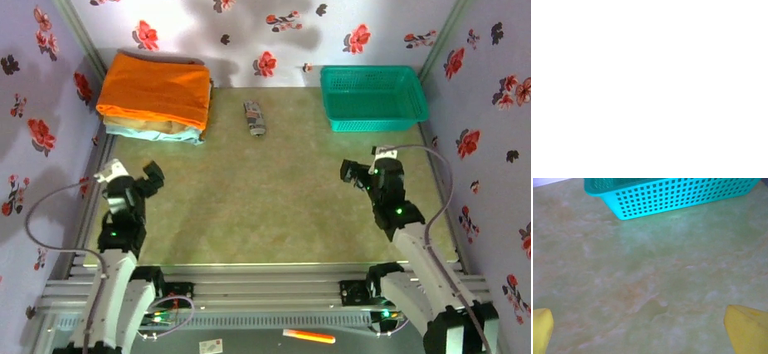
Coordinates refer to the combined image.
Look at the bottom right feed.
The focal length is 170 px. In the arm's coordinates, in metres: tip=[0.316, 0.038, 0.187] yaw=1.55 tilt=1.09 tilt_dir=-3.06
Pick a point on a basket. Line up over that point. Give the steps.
Basket: pixel (678, 181)
Where the gripper would land: (663, 351)
Offset right in the image ≈ 0.058 m
Offset up in the image ≈ 0.235 m
Image right, in the arm's axes = (cos(yaw), sin(yaw)) = (cos(1.55), sin(1.55)) = (0.021, 1.000)
Image up, in the arm's axes = (-sin(yaw), cos(yaw)) = (-1.000, 0.021)
Move = offset right × image right + offset up × image up = 0.058 × (0.021, 1.000) + 0.235 × (-1.000, 0.021) = (-0.234, 0.063) m
New position = tip + move = (0.316, 0.038) + (-0.234, 0.063) = (0.082, 0.101) m
Distance to move = √((-0.234)² + 0.063²) = 0.242 m
Lined up before moving (within 0.02 m)? 0.242 ≥ 0.02, so no
